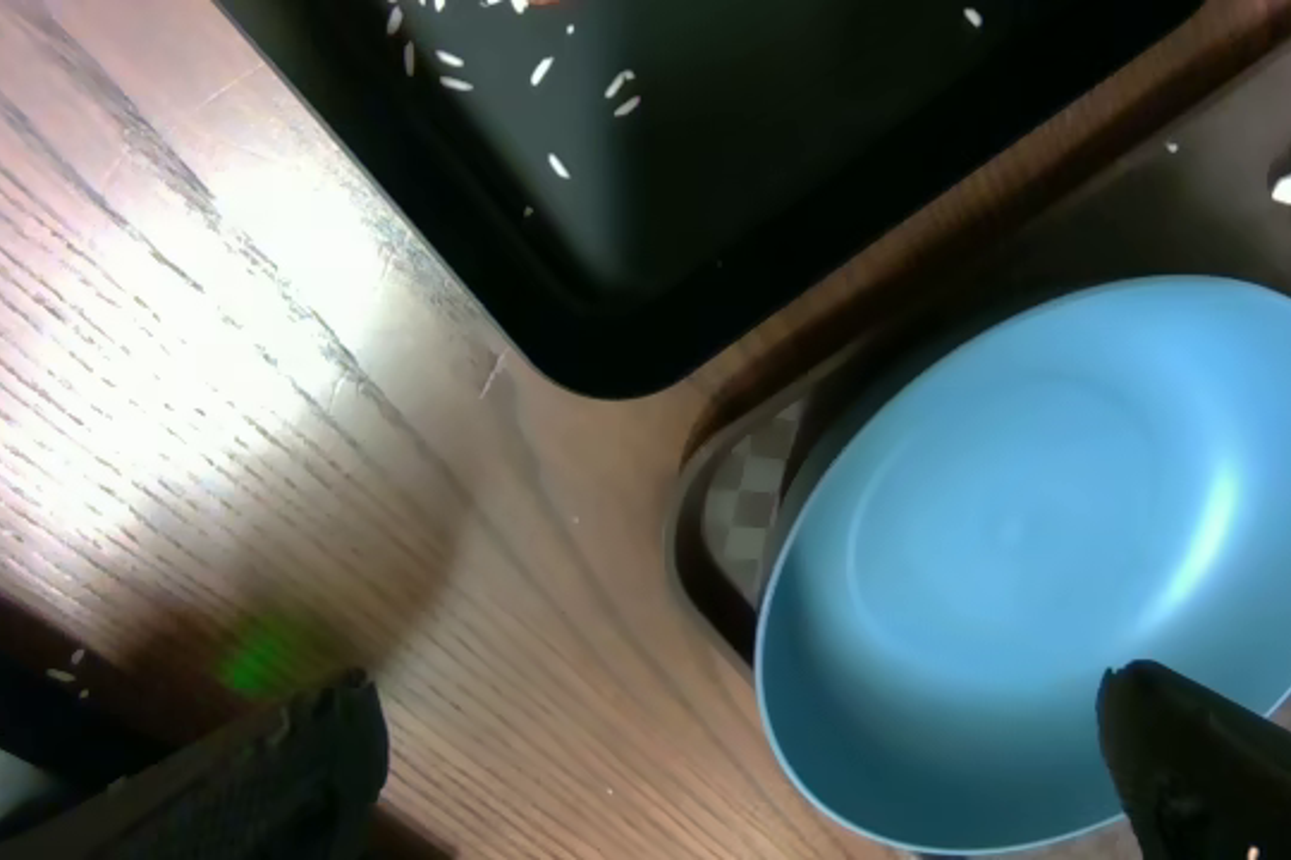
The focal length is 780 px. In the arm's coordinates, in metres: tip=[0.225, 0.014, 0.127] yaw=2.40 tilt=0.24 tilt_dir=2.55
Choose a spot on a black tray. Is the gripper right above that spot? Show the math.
Black tray: at (823, 108)
Going straight down, the gripper lands at: (637, 407)
Gap right in the image ≈ 0.055 m
Gap up in the image ≈ 0.065 m
Image right, in the arm's axes = (cos(yaw), sin(yaw)) = (cos(2.40), sin(2.40)) = (-0.737, 0.675)
Image up, in the arm's axes = (-sin(yaw), cos(yaw)) = (-0.675, -0.737)
Move = gap right × image right + gap up × image up = 0.055 × (-0.737, 0.675) + 0.065 × (-0.675, -0.737) = (-0.084, -0.011) m
Target = tip + move = (0.225, 0.014) + (-0.084, -0.011) = (0.141, 0.003) m
Distance to move = √((-0.084)² + (-0.011)²) = 0.085 m
Lined up (within 0.02 m)? 0.085 ≥ 0.02, so no
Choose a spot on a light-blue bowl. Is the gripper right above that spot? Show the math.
Light-blue bowl: at (1096, 505)
Going straight down, the gripper lands at: (637, 407)
Gap right in the image ≈ 0.161 m
Gap up in the image ≈ -0.062 m
Image right, in the arm's axes = (cos(yaw), sin(yaw)) = (cos(2.40), sin(2.40)) = (-0.737, 0.675)
Image up, in the arm's axes = (-sin(yaw), cos(yaw)) = (-0.675, -0.737)
Move = gap right × image right + gap up × image up = 0.161 × (-0.737, 0.675) + (-0.062) × (-0.675, -0.737) = (-0.077, 0.154) m
Target = tip + move = (0.225, 0.014) + (-0.077, 0.154) = (0.148, 0.168) m
Distance to move = √((-0.077)² + 0.154²) = 0.172 m
Lined up (within 0.02 m)? 0.172 ≥ 0.02, so no
